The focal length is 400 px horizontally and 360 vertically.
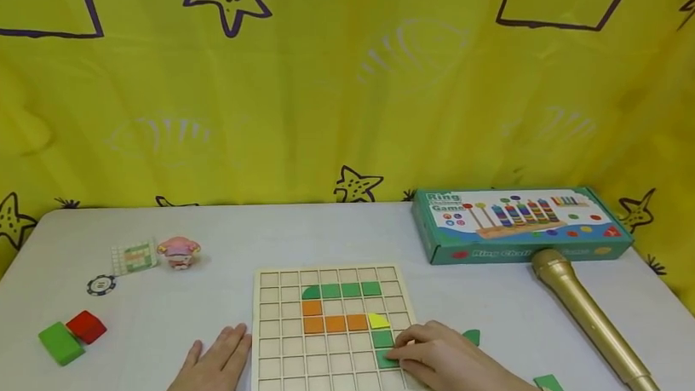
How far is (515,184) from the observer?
75.4cm

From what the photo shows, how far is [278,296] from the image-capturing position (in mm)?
557

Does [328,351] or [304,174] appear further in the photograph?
[304,174]

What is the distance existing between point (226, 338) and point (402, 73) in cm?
45.6

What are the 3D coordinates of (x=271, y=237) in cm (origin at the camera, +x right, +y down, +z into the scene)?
(-12.7, 7.8, 65.7)

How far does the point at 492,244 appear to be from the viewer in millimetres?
614

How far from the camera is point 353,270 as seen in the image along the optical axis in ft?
1.982

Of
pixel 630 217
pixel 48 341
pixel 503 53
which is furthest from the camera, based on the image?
pixel 630 217

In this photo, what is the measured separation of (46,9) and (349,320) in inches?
21.33

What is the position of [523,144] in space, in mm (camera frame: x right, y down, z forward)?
(290, -90, 700)

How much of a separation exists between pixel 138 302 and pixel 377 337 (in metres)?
0.336

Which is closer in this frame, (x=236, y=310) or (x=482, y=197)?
(x=236, y=310)

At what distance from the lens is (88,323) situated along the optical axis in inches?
18.87

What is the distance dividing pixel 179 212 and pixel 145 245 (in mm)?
99

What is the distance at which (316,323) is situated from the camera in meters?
0.528

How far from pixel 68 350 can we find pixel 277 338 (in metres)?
0.260

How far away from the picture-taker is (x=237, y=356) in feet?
1.533

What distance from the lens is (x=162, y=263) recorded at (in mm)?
596

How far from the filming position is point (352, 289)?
0.575m

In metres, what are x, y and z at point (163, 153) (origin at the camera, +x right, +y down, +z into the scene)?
(-0.288, -0.072, 0.622)

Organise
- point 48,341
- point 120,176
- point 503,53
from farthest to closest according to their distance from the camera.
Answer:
1. point 120,176
2. point 503,53
3. point 48,341

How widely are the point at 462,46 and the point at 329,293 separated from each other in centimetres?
40.4

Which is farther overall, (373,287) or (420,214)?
(420,214)
